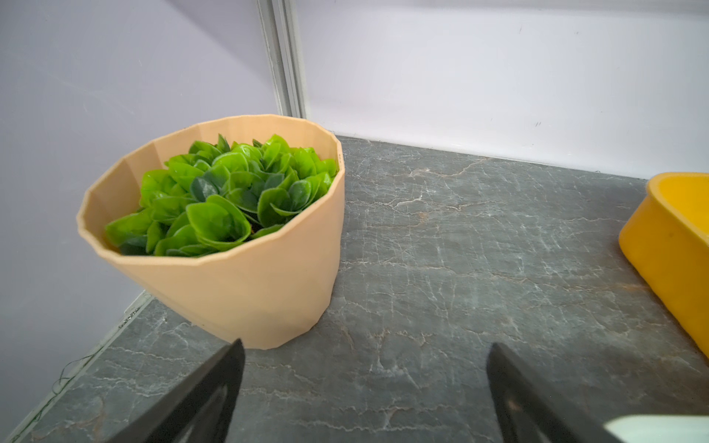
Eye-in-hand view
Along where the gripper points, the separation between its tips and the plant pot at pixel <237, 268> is 22 mm.
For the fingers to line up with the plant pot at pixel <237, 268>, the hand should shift 50 mm left.
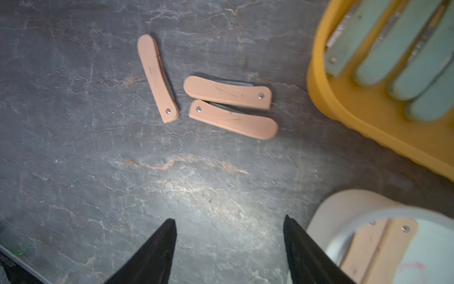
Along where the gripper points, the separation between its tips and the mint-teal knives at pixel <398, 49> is 94 mm.
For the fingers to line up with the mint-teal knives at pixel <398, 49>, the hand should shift 147 mm right.
